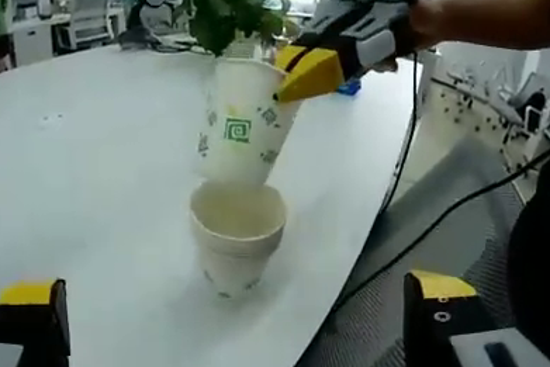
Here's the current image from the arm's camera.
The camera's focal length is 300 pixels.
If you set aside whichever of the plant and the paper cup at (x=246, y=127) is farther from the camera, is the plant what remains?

No.

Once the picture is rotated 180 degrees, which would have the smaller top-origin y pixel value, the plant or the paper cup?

The paper cup.

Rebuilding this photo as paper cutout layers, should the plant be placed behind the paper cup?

Yes.

